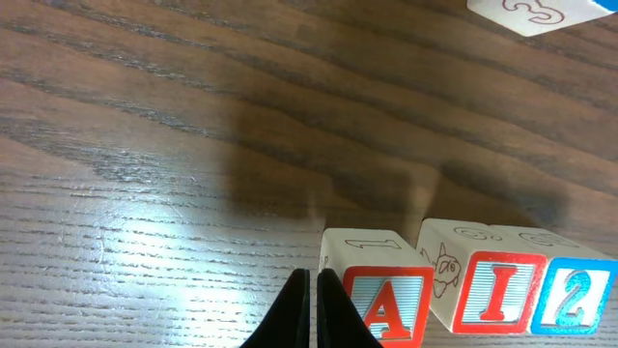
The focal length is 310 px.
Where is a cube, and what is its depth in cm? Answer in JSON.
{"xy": [384, 274], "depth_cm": 9.1}
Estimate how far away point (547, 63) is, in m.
0.12
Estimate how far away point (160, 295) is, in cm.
11.3
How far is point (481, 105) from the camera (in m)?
0.12
